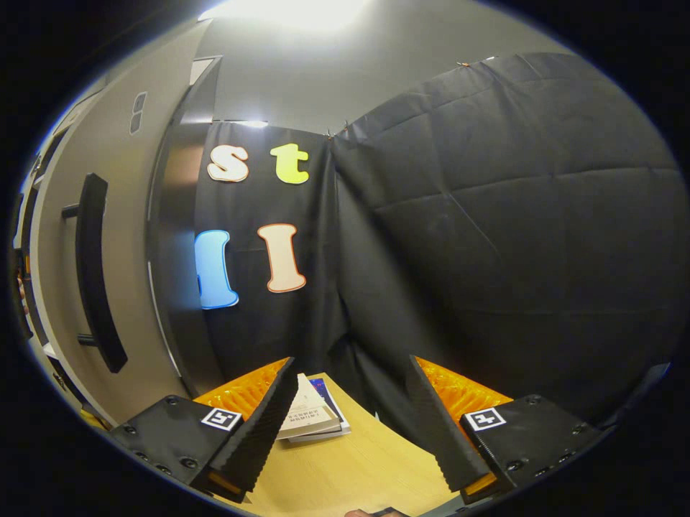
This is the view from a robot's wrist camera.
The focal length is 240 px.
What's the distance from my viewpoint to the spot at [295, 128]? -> The camera is separated from the spot at [295, 128] by 110cm.
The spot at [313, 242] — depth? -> The camera is separated from the spot at [313, 242] by 105cm.
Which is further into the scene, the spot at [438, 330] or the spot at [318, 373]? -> From the camera's viewpoint, the farther of the spot at [438, 330] and the spot at [318, 373] is the spot at [318, 373].
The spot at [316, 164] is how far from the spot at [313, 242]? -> Going straight from the spot at [313, 242] to the spot at [316, 164] covers 49cm.
